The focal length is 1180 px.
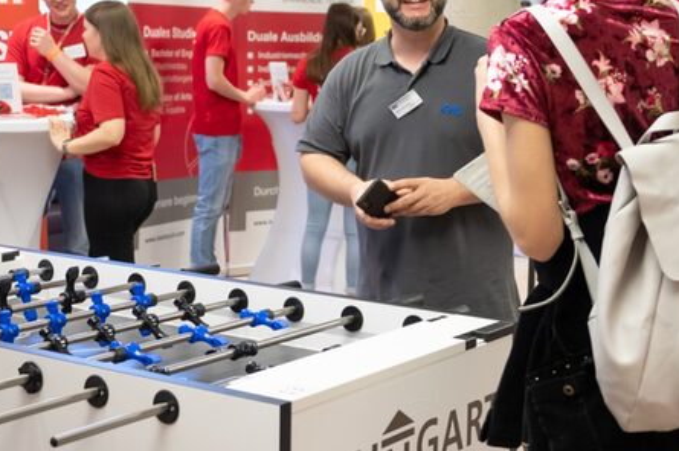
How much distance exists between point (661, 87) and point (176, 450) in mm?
869

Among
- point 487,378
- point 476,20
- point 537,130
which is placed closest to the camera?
point 537,130

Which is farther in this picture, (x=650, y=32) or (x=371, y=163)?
(x=371, y=163)

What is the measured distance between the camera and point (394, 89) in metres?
2.79

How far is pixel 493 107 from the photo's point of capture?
162 centimetres

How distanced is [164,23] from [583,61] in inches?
204

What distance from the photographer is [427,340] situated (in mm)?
2024

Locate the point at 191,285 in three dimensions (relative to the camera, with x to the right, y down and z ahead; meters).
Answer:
(-0.31, 0.12, 2.48)

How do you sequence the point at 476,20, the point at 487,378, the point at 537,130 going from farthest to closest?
the point at 476,20
the point at 487,378
the point at 537,130

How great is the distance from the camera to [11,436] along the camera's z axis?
6.40ft

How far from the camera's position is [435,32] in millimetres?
2822

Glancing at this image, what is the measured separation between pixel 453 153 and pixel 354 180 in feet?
0.80

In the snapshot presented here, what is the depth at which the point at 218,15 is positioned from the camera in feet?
20.5

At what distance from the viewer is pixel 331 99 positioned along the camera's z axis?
2.91 metres

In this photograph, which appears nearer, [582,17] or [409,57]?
[582,17]

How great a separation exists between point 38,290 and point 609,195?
4.33 feet

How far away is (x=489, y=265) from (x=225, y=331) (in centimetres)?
72

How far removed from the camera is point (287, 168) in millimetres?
6595

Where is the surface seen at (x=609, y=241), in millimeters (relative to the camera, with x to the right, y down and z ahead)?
(353, 21, 1528)

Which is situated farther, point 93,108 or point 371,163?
point 93,108

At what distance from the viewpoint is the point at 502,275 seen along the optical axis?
109 inches

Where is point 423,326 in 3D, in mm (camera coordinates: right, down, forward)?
(151, 182, 2129)

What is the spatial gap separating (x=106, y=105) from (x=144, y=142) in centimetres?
28
